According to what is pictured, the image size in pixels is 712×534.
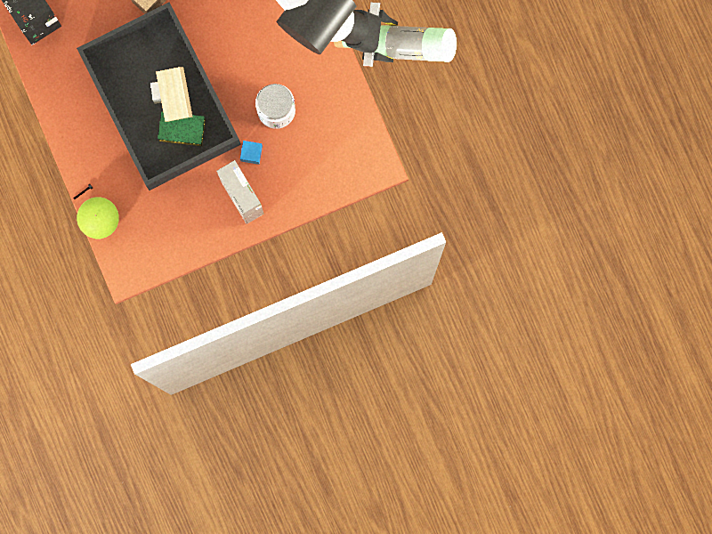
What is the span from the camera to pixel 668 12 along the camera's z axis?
5.887 m

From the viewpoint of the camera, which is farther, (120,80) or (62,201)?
(62,201)

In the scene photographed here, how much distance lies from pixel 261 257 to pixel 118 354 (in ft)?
1.278

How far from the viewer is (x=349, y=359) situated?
5815 millimetres

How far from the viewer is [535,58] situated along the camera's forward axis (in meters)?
5.878

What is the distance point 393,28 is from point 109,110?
0.614 metres

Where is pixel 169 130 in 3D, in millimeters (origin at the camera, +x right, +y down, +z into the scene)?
(-361, -265, 4983)

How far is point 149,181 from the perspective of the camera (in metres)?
4.932

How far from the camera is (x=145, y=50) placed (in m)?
5.027

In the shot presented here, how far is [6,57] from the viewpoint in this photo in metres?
5.878

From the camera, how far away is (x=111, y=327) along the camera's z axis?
19.101ft

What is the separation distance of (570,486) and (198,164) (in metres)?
1.318

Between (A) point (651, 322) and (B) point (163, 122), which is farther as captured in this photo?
(A) point (651, 322)

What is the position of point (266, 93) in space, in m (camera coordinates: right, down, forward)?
(-0.171, -0.332, 4.908)

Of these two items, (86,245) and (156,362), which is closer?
(156,362)

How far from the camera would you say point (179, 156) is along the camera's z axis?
16.432 feet

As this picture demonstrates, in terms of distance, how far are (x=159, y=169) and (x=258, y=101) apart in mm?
254

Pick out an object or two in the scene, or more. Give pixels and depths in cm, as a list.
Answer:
- jar [275, 106]: 490.5 cm
- sponge [182, 130]: 498.3 cm
